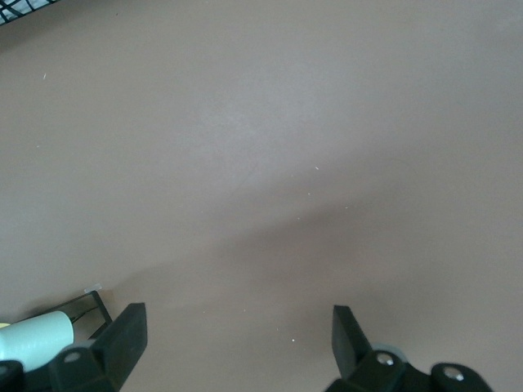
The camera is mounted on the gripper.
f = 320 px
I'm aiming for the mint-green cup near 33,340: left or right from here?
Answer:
left
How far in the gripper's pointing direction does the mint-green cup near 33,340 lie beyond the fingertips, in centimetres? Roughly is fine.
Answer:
24
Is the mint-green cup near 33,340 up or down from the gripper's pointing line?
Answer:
down
